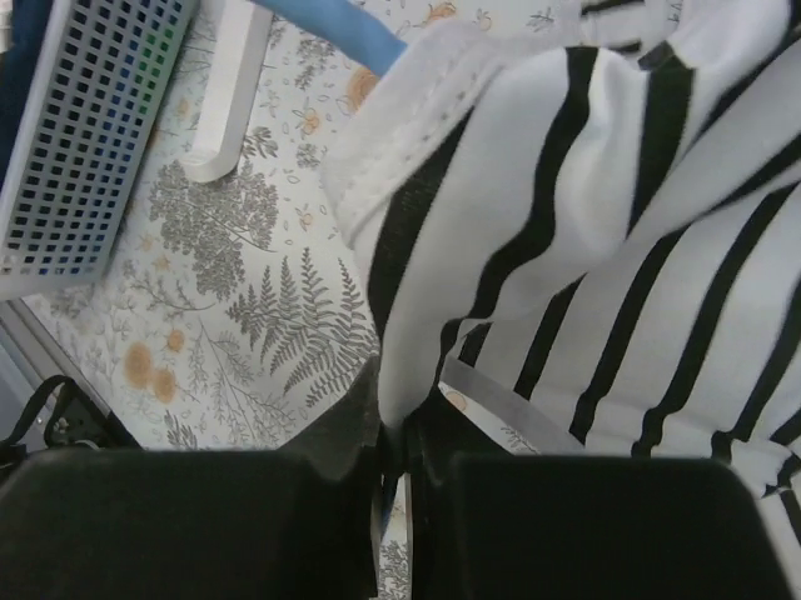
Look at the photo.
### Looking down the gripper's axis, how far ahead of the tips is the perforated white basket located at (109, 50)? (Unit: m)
0.279 meters

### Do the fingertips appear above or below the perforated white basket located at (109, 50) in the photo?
below

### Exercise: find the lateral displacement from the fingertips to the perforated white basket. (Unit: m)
0.207 meters left

